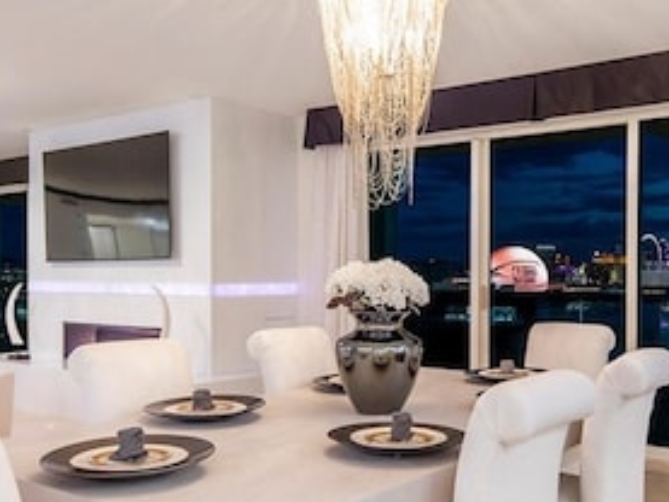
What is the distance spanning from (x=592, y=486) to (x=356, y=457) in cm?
76

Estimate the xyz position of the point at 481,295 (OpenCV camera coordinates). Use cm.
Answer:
(105, 33, 556)

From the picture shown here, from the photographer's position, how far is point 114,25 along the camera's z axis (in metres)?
4.38

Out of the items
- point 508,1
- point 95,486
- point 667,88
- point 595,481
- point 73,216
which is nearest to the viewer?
point 95,486

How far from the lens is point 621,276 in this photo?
16.5 feet

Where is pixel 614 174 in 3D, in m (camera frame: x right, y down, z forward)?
(1.83, -0.48, 5.14)

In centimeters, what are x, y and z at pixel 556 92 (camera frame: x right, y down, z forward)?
(139, -96, 499)

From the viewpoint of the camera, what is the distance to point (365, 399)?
2.45m

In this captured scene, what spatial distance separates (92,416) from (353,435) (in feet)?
3.68

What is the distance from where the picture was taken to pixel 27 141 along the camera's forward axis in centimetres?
772

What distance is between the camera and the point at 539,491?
1.76 meters

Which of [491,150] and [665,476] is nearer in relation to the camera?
[665,476]

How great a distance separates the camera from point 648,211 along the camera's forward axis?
4.95 meters

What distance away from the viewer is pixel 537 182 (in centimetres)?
554

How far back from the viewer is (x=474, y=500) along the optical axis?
5.20ft

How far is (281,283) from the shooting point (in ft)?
20.7

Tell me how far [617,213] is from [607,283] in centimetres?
46

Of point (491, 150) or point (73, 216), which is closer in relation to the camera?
point (491, 150)

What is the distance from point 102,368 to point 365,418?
3.08 ft

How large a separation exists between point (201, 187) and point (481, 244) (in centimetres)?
205

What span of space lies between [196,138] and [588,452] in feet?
14.4

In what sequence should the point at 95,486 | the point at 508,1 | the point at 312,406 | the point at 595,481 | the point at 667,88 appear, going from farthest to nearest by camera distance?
the point at 667,88 → the point at 508,1 → the point at 312,406 → the point at 595,481 → the point at 95,486

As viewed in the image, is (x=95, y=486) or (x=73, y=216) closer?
(x=95, y=486)
